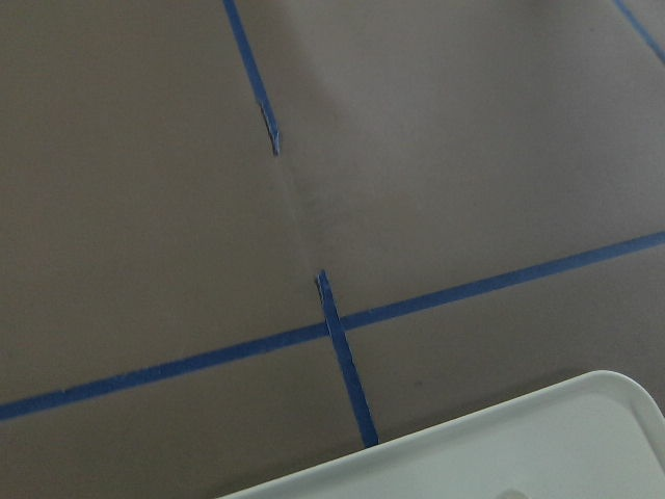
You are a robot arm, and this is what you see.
### Pixel (195,451) and pixel (219,177): which is further from the camera?
That would be pixel (219,177).

### What's the range from the camera to pixel (547,458), in metres?
Approximately 0.296 metres.

### Distance, pixel (267,149) to pixel (195,451), in metres?
That's roughly 0.219 metres.

### camera to pixel (457,235) distance pls
(in metres)
Looks like 0.358 metres.

### I want to know how far pixel (267,149) is from the camera. (in metres)
It's roughly 0.374 metres from the lens.

